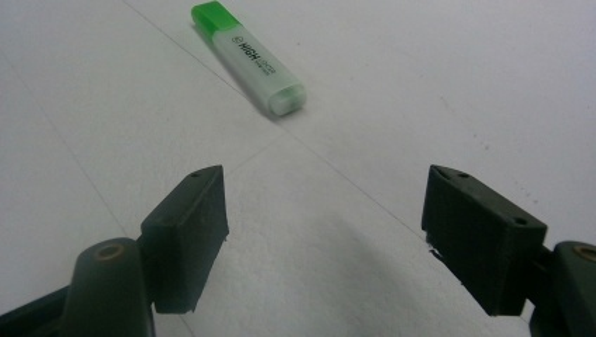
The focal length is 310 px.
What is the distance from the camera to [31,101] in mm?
181

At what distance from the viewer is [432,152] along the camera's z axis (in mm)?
165

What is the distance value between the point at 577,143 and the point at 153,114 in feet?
0.794

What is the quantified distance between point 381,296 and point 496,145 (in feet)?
0.364

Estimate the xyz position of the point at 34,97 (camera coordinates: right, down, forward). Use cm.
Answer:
(-15.9, -4.3, 18.3)

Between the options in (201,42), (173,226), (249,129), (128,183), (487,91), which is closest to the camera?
(173,226)

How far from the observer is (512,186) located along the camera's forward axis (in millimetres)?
155

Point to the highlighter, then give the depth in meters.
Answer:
(250, 58), 0.185 meters

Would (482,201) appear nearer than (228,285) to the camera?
Yes

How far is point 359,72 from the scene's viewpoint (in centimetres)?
20.1

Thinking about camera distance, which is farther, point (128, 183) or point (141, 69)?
point (141, 69)

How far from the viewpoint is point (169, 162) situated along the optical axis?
158 millimetres

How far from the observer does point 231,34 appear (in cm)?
20.0

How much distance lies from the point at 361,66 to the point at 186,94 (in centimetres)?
11.5

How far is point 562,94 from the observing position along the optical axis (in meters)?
0.194

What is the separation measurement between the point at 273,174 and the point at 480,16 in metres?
0.222

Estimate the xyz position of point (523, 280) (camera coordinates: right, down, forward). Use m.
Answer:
(0.051, 0.025, 0.069)

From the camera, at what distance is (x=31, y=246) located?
0.434ft
